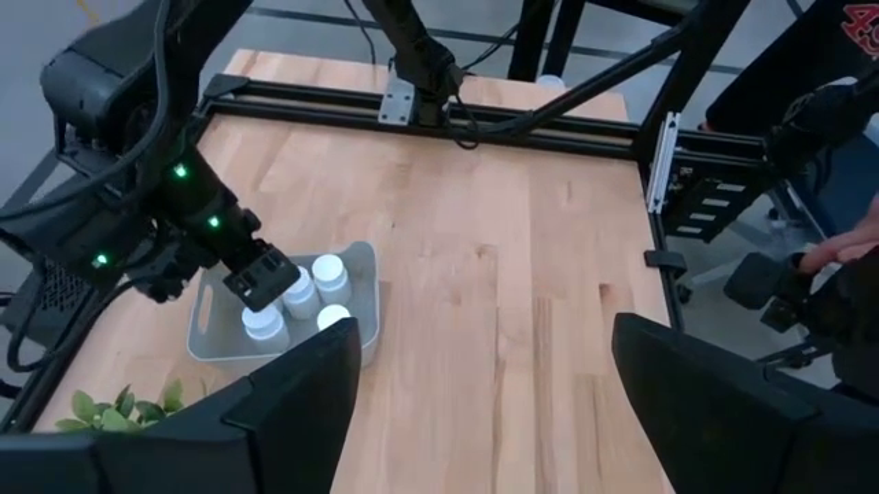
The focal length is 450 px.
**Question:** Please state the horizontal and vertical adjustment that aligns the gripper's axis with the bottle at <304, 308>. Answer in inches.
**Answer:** left: 6.9in, then down: 7.3in

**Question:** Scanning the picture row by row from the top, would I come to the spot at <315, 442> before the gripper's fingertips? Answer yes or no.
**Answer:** no

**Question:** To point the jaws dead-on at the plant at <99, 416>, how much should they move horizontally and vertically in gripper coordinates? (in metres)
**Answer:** left: 0.285m, then down: 0.189m

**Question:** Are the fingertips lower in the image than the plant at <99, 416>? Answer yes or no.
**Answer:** no

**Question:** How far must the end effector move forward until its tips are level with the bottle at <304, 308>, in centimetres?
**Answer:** 37.0cm

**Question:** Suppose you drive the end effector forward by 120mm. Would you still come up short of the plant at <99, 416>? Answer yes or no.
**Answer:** yes

